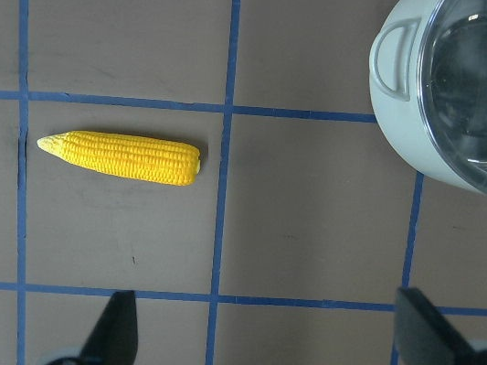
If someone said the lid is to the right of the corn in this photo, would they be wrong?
no
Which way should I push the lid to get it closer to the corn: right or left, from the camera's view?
left
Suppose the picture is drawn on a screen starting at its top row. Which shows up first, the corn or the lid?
the lid
